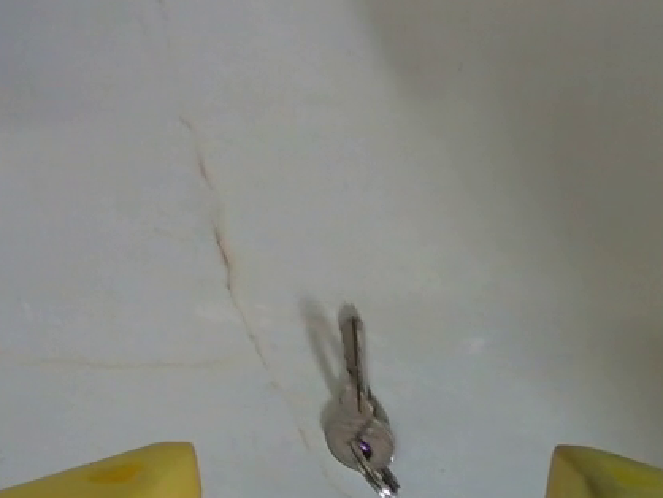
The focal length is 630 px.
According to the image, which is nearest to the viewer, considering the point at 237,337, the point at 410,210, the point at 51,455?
the point at 410,210

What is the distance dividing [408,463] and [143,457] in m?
0.063

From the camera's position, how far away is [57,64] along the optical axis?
0.444 feet

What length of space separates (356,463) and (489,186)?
6.6 centimetres

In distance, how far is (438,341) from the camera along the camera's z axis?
12.0 centimetres

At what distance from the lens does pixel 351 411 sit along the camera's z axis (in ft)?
0.428

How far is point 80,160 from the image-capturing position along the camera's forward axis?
0.140 metres

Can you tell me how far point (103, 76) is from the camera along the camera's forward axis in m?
0.132

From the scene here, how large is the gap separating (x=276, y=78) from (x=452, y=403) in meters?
0.072

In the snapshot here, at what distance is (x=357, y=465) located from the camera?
0.133 metres

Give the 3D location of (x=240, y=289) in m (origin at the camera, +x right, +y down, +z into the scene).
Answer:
(-0.019, 0.009, 0.133)

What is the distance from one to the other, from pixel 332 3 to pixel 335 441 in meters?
0.088

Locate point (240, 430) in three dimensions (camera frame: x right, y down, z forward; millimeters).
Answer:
(-21, 42, 143)

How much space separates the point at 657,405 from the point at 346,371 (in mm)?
59

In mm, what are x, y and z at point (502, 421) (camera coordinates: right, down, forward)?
(33, 34, 120)

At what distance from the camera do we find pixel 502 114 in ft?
0.345

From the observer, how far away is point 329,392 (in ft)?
0.434

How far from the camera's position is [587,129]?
10.1cm

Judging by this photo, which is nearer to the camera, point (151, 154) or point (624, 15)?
point (624, 15)

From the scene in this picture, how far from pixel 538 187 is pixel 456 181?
0.047 ft

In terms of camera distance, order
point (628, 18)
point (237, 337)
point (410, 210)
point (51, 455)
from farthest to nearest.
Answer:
point (51, 455), point (237, 337), point (410, 210), point (628, 18)

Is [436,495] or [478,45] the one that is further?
[436,495]

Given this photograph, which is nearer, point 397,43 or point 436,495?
point 397,43
